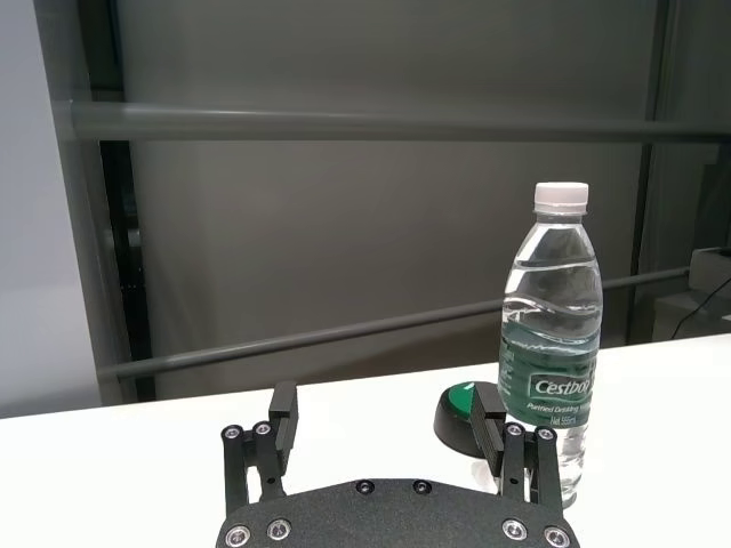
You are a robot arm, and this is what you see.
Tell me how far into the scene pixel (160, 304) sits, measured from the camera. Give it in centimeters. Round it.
80 cm

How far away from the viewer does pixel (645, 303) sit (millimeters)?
1333 mm

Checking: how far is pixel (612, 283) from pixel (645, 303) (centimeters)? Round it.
44 cm

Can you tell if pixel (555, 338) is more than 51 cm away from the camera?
no

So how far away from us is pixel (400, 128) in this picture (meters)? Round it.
0.70 m

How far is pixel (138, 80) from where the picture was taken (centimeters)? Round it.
72 cm

